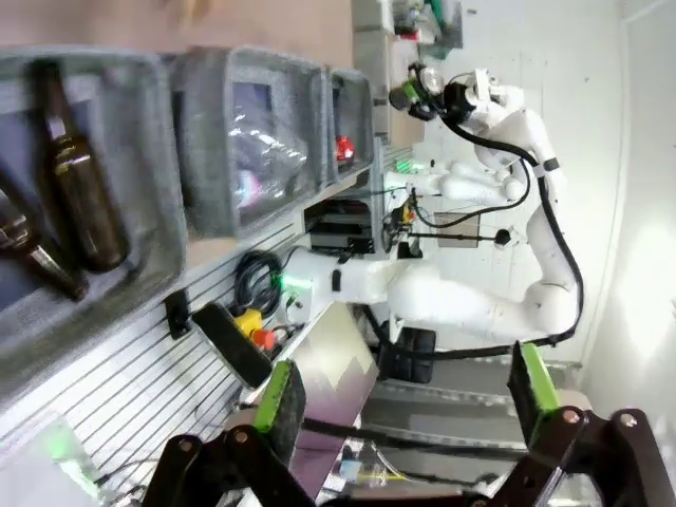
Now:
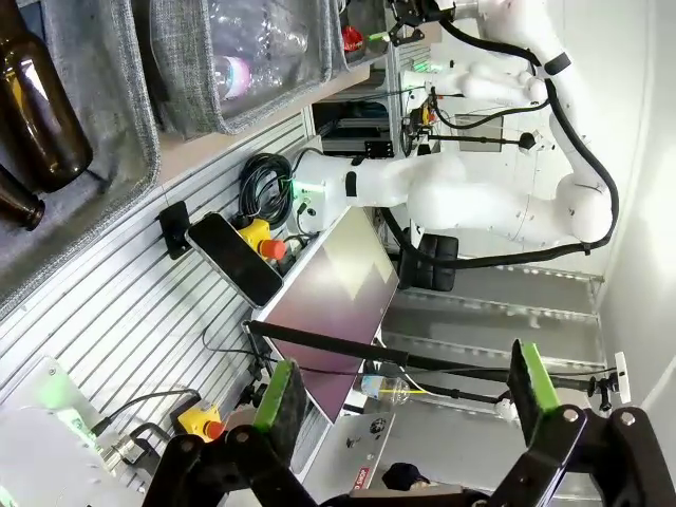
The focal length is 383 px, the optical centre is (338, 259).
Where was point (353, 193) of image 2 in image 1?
[337, 289]
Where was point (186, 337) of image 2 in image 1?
[180, 411]
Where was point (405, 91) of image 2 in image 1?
[387, 191]
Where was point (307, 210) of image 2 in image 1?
[295, 303]
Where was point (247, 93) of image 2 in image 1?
[256, 203]
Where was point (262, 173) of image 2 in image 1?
[256, 268]
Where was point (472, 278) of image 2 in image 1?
[450, 370]
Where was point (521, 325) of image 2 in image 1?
[499, 415]
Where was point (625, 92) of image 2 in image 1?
[600, 181]
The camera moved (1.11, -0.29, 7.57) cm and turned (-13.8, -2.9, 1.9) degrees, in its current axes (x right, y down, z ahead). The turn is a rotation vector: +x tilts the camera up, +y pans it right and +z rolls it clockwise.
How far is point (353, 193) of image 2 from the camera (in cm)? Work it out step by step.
Match in image 1: (337, 289)
Lens distortion: small
With the camera's turn undone = (337, 289) rotated by (13.8, 2.9, -1.9) degrees = (356, 196)
Parallax in x = 356 - 353 = 3 px, too small to triangulate
Estimated depth ~ 84.4 cm
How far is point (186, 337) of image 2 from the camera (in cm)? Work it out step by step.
Match in image 1: (180, 411)
Lens distortion: too large to triangulate
Estimated depth ~ 62.7 cm
